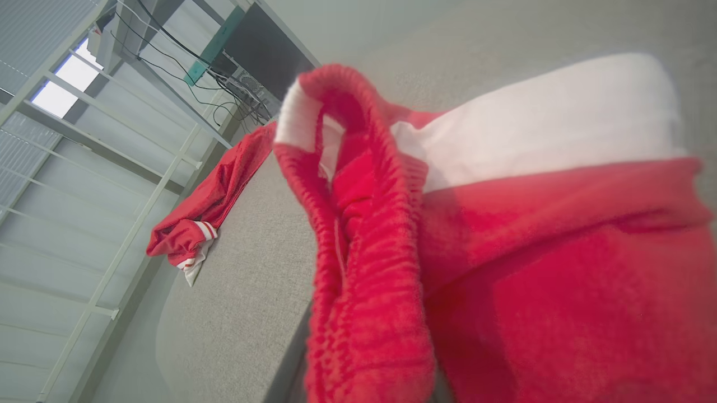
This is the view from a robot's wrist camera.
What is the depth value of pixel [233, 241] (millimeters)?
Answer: 334
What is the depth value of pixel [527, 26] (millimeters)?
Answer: 217
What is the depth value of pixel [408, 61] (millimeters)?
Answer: 318
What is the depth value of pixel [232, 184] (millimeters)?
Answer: 390
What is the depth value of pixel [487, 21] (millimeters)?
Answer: 265
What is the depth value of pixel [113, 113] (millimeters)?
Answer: 1576
